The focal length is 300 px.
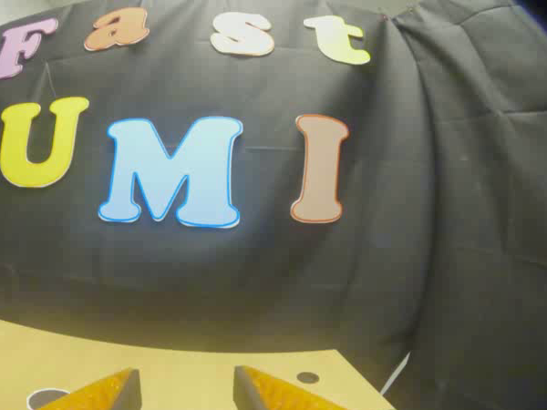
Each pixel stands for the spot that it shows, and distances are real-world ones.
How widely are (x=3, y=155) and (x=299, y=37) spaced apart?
3.326ft

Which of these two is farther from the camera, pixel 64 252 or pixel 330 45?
pixel 330 45

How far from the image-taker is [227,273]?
70.0cm

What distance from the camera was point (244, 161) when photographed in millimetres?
738

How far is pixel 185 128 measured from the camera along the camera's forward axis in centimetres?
72.7

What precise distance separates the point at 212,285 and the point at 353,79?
795mm

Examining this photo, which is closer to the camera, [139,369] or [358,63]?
[139,369]

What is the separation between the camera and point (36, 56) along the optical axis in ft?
2.28

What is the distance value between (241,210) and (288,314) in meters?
0.32

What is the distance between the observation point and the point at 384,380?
2.571 feet

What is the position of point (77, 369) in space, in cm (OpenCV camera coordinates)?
(-38.9, 38.6, 43.6)

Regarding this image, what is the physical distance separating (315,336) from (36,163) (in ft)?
3.16

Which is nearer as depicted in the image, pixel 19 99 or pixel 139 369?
pixel 139 369

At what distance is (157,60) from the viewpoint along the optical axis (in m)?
0.75

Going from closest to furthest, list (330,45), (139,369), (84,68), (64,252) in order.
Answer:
(139,369), (64,252), (84,68), (330,45)

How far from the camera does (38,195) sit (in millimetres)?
637

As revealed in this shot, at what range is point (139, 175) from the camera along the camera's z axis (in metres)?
0.69

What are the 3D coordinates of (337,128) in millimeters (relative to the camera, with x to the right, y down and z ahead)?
(187, -241, 803)

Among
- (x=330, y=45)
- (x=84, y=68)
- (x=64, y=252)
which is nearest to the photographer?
(x=64, y=252)

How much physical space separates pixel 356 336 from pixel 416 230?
15.06 inches

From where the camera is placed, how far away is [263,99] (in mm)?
776

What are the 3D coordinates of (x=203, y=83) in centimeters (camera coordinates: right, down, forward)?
(-16.2, -38.5, 75.7)

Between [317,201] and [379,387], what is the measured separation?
70.5 centimetres
